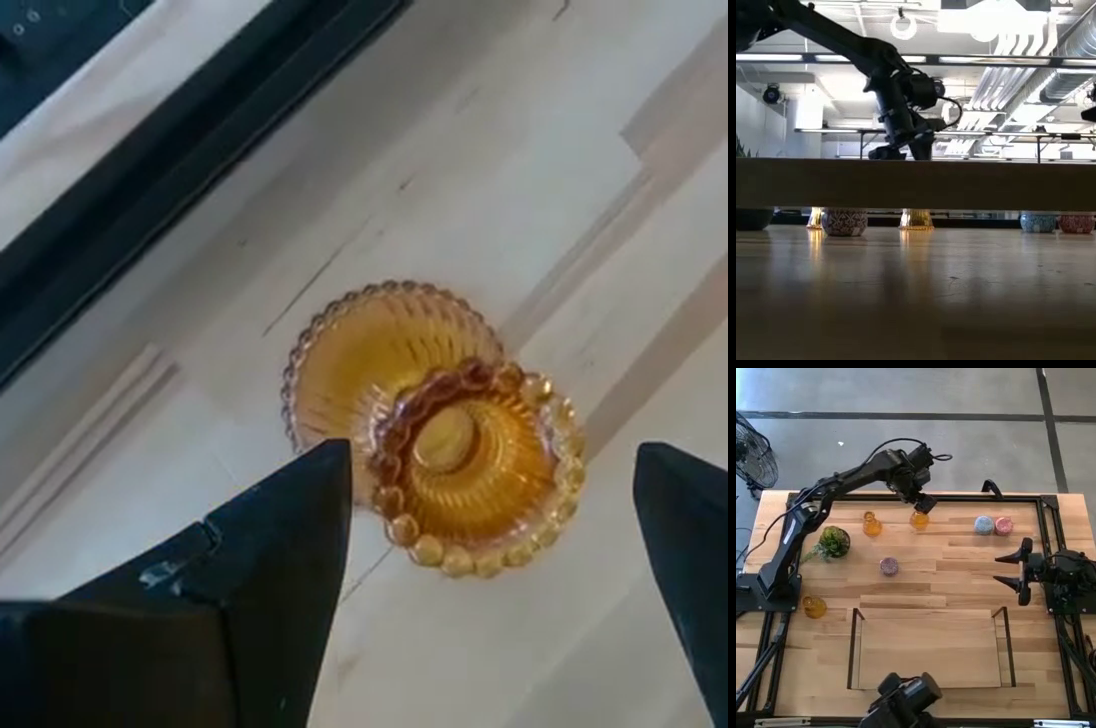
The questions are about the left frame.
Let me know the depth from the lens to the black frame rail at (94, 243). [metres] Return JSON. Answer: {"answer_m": 0.176}
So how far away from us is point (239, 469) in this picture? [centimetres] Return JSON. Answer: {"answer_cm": 19.7}
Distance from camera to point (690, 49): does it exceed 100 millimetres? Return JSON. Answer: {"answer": true}
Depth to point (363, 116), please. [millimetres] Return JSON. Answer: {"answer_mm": 193}
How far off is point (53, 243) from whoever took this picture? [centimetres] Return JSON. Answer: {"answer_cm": 17.0}
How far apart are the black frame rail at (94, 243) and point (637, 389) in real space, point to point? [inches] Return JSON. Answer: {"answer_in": 6.6}
